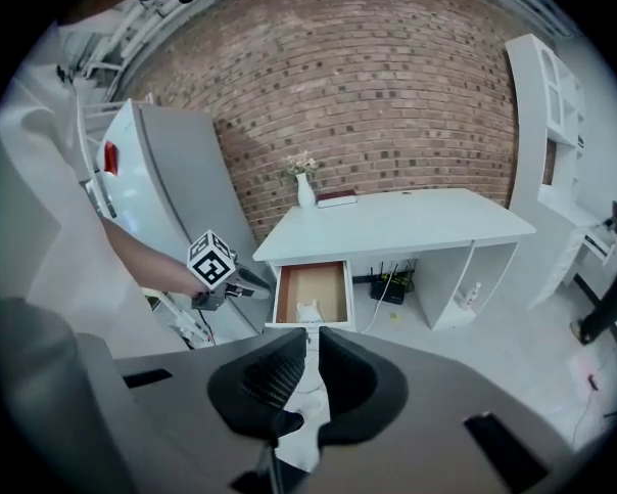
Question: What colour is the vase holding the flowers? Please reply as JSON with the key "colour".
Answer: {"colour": "white"}

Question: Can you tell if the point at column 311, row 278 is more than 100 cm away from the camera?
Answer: no

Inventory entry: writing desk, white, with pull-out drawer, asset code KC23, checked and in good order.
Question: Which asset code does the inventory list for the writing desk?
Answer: The inventory lists the writing desk under asset code KC23.

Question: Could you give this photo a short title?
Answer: White desk with an open drawer

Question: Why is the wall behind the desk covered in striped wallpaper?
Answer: The wall behind the desk isn't covered in striped wallpaper; it has a brick pattern.

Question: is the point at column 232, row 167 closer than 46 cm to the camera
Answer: no

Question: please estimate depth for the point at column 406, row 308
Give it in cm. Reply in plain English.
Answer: Along the camera's viewing axis, the point at column 406, row 308 is 105.8 cm out.

